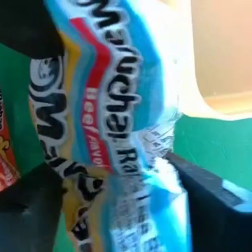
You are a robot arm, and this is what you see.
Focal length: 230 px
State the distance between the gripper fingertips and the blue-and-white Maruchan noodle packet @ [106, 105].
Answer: approx. 2.1 in
